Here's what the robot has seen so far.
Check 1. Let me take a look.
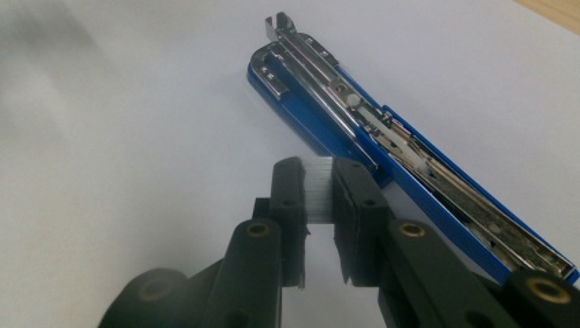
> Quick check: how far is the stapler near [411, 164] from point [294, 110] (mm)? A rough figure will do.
83 mm
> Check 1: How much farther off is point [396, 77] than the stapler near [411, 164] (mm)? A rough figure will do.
70 mm
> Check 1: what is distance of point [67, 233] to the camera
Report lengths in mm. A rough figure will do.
175 mm
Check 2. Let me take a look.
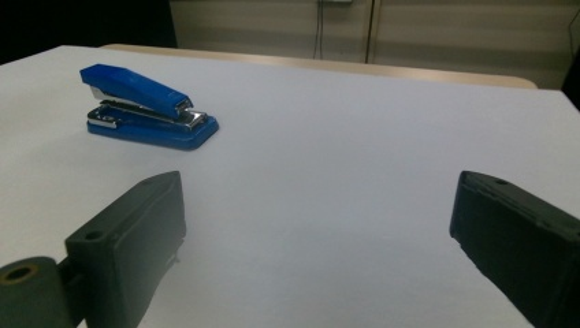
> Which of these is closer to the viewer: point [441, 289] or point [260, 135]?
point [441, 289]
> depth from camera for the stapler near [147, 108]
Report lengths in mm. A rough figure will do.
278 mm
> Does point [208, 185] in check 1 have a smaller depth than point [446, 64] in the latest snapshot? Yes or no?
yes
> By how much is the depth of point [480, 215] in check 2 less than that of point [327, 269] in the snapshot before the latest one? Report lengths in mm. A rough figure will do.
81 mm
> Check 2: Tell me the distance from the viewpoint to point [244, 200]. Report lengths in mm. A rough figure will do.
213 mm
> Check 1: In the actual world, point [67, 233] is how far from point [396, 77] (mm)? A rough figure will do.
241 mm
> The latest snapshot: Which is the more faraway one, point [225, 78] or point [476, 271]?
point [225, 78]
